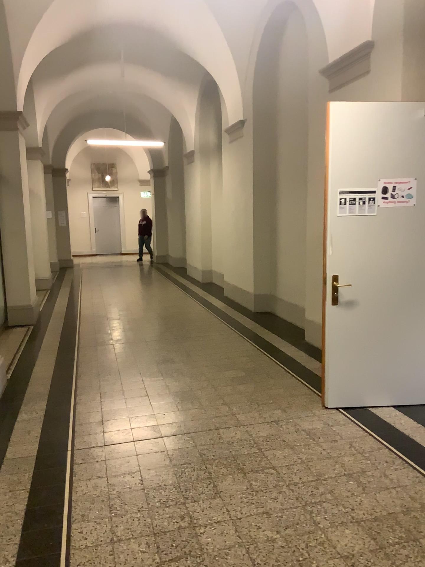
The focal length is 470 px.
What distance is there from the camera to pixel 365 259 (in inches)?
143

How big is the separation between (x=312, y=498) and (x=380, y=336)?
1571 mm

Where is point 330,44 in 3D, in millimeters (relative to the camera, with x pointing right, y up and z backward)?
(1229, 2420, -4891)

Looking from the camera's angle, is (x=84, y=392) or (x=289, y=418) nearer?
(x=289, y=418)

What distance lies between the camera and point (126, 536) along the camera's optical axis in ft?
7.58

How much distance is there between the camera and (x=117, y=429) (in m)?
3.43

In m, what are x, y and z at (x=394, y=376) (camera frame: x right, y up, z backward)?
(1.46, -0.79, -3.76)

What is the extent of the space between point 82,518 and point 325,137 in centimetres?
298

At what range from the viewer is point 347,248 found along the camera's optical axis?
3.61 meters

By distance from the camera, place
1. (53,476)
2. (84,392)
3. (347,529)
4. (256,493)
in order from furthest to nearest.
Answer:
1. (84,392)
2. (53,476)
3. (256,493)
4. (347,529)

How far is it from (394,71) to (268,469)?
10.7 ft

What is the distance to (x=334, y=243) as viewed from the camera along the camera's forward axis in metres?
3.61

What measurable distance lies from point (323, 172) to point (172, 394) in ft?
7.32

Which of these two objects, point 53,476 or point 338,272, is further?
point 338,272

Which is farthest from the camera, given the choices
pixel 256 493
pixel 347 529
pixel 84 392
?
pixel 84 392

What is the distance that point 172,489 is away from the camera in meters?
2.68

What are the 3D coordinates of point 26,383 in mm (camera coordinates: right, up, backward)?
(-1727, -988, -4391)

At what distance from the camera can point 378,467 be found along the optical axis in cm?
287

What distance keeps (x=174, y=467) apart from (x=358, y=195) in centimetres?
233

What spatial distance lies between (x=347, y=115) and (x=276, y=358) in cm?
257

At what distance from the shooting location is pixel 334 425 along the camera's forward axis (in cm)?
344

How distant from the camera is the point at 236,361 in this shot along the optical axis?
4996 mm
